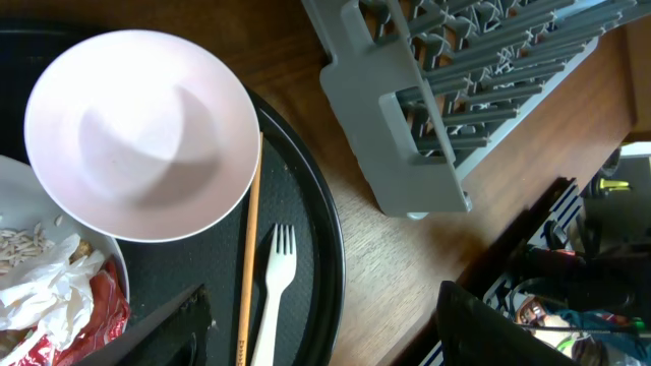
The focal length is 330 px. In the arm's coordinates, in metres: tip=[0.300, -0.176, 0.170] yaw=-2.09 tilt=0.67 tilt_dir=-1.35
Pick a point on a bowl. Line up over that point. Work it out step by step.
Bowl: pixel (142, 132)
Going straight down, the gripper lands at: (206, 221)
Error right in the image ~ -0.043 m
Error up in the image ~ 0.064 m
Image right, in the arm's axes = (cos(yaw), sin(yaw)) = (cos(-2.09), sin(-2.09)) = (-0.496, -0.868)
Image up, in the arm's axes = (-sin(yaw), cos(yaw)) = (0.868, -0.496)
Move = error right * image right + error up * image up = -0.043 * (-0.496, -0.868) + 0.064 * (0.868, -0.496) = (0.077, 0.006) m
New position = tip + move = (0.300, -0.176) + (0.077, 0.006) = (0.377, -0.170) m
Length of the move = sqrt(0.077**2 + 0.006**2) = 0.077 m
Lined up already (within 0.02 m)? 0.077 >= 0.02, so no
